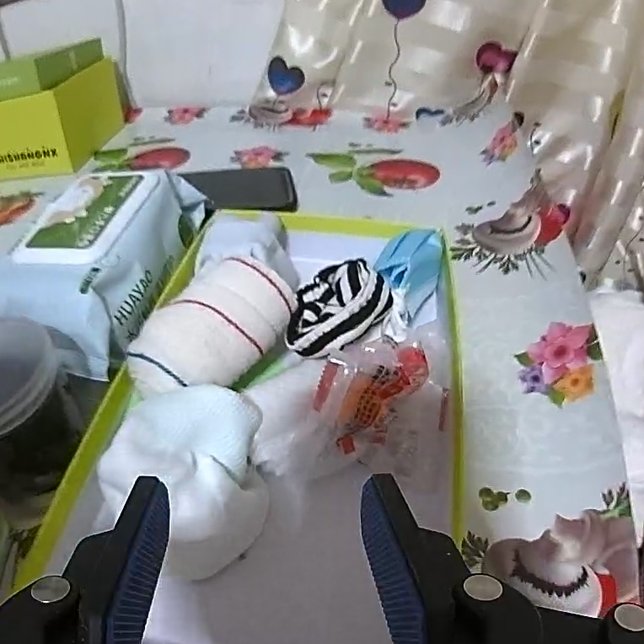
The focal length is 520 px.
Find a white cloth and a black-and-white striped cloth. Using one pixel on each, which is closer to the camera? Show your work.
White cloth: pixel (190, 437), depth ≈ 19.1 cm
Black-and-white striped cloth: pixel (349, 297), depth ≈ 23.9 cm
Depths: 19.1 < 23.9
Answer: white cloth
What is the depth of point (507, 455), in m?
0.226
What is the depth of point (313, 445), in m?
0.215
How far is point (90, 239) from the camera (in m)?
0.269
